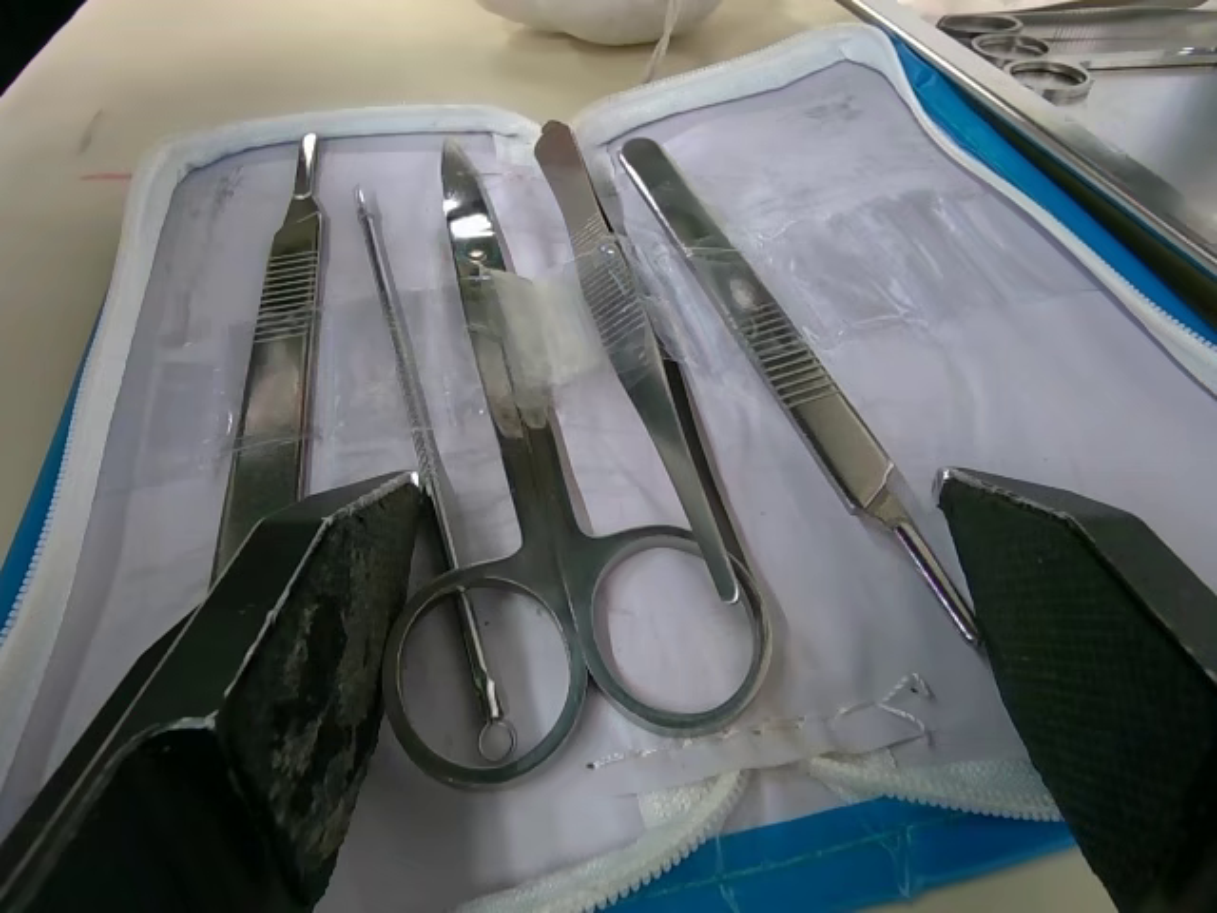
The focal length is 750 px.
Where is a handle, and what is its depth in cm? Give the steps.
Position in the image: (957, 607)
Opposite edges: (901, 522), (979, 642)
Size in pixels = √((979 − 901)² + (642 − 522)²) = 143 px
Actual size ≈ 1.7 cm
Depth = focal length × actual size / size in pixels = 750 × 1.7 / 143 = 8.9 cm
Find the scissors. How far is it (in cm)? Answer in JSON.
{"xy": [560, 565], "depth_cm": 9.8}
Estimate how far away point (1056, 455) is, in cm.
10.4
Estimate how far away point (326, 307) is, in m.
0.131
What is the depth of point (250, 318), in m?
0.129
